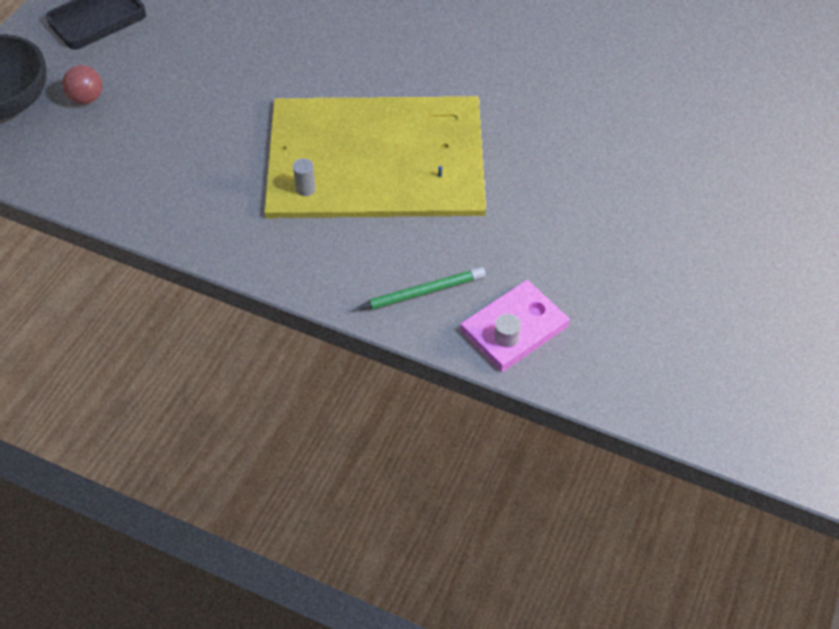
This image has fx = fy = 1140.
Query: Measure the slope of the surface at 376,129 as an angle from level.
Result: 0 deg
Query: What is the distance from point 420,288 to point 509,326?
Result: 9.9 centimetres
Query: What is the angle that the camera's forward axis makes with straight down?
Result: 36 deg
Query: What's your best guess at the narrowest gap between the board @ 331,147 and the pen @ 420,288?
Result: 6.8 centimetres
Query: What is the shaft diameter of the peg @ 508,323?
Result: 2.2 centimetres
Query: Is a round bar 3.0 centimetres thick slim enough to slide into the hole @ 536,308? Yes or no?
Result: no
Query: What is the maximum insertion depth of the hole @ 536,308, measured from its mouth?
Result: 0.9 centimetres
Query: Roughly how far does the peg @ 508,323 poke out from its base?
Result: 2.1 centimetres
